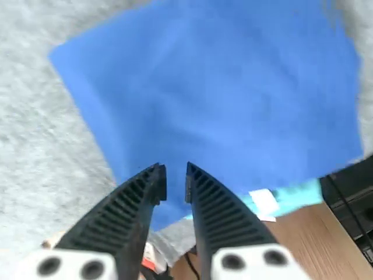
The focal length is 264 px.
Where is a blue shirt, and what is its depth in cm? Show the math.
Location: (221, 99)
Edge pixels: (94, 135), (355, 50)
Apparent size = √((355 - 94)² + (135 - 50)²) = 274 px
Physical size ≈ 21.0 cm
Depth = focal length · physical size / apparent size = 264 · 21.0 / 274 = 20.2 cm
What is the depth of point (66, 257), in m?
0.074
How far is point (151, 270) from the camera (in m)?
0.300
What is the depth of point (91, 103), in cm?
21.4
